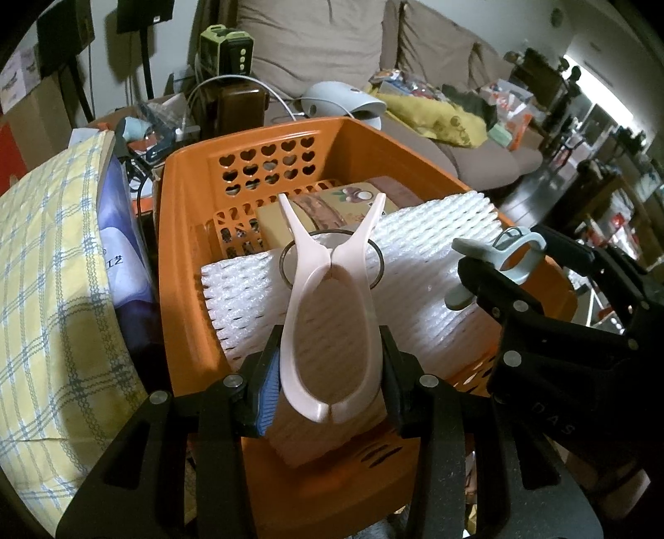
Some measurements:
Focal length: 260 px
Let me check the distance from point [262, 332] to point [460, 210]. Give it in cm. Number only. 14.4
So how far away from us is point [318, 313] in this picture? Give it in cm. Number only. 11.7
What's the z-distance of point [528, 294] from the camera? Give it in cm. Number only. 8.6
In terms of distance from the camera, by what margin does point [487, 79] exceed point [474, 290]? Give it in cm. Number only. 87.8
